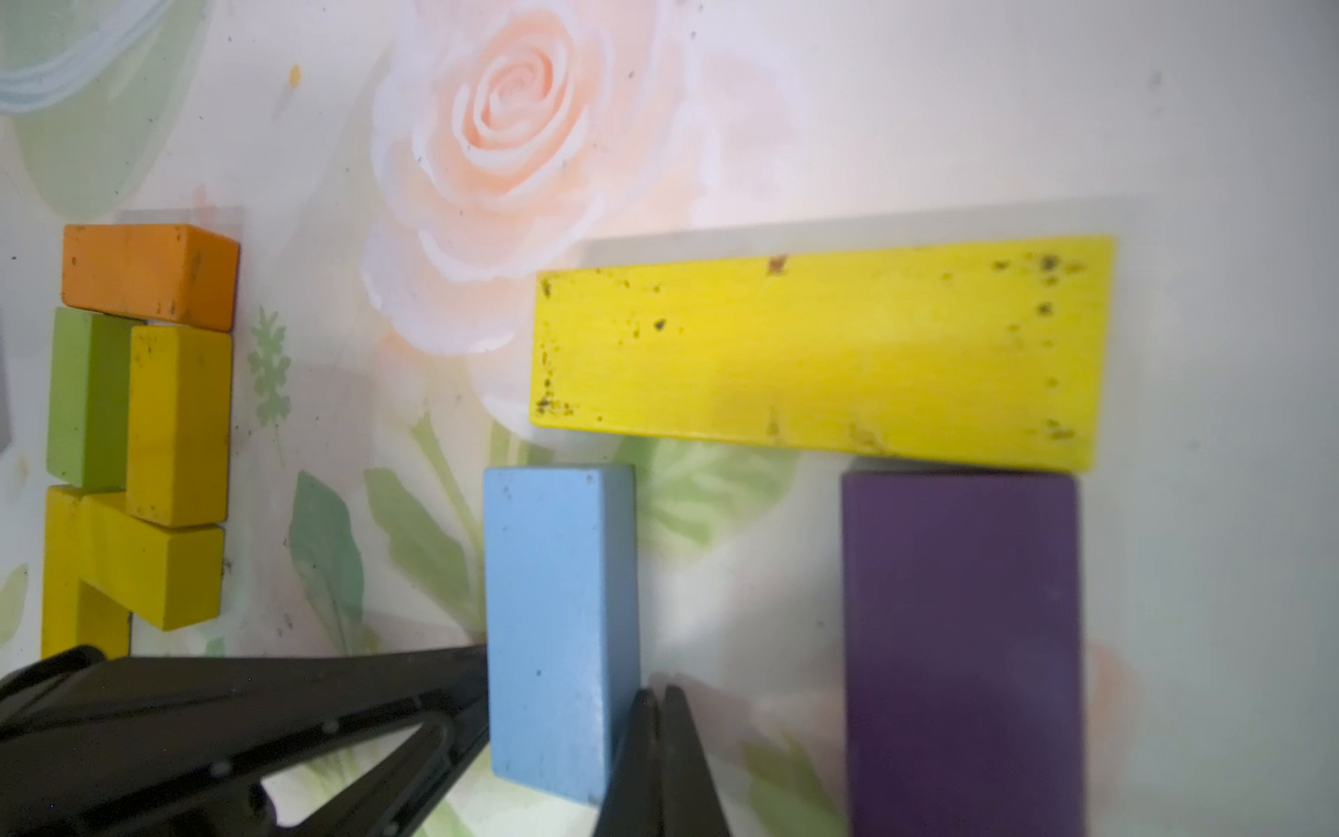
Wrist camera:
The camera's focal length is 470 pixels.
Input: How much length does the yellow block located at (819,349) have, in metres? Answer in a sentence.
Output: The longest side of the yellow block located at (819,349) is approximately 0.088 m.
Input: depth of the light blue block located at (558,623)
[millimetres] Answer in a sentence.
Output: The distance between the lens and the light blue block located at (558,623) is 91 mm.
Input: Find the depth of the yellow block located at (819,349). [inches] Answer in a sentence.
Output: From the viewpoint of this photo, the yellow block located at (819,349) is 2.8 in away.
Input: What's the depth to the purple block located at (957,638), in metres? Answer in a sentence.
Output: The z-distance from the camera to the purple block located at (957,638) is 0.066 m.
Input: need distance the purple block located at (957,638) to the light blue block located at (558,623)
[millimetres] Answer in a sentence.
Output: The actual distance between the purple block located at (957,638) and the light blue block located at (558,623) is close to 67 mm.
